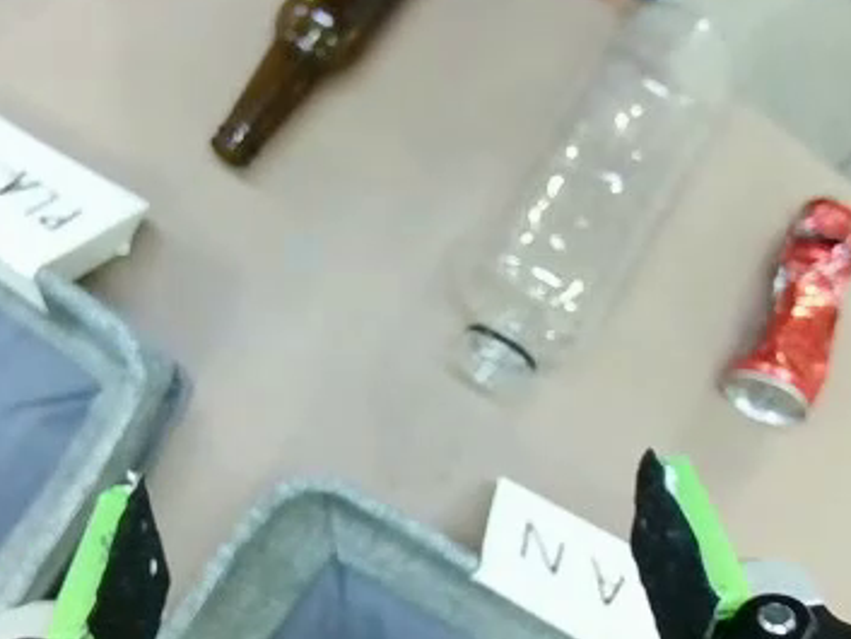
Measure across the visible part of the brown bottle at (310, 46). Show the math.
Physical size ≈ 4.2 cm
Edge pixels: (278, 21), (339, 69)
Size in the image = √((339 - 278)² + (69 - 21)²) = 78 px
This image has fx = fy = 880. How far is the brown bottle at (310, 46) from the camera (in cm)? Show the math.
Depth = focal length · physical size / size in the image = 880 · 4.2 / 78 = 47.4 cm
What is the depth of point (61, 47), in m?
0.490
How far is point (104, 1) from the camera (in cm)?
50.0
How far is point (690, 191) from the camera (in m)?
0.503
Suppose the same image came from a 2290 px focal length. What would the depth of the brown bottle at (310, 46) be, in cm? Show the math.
Depth = focal length · physical size / size in the image = 2290 · 4.2 / 78 = 123.3 cm
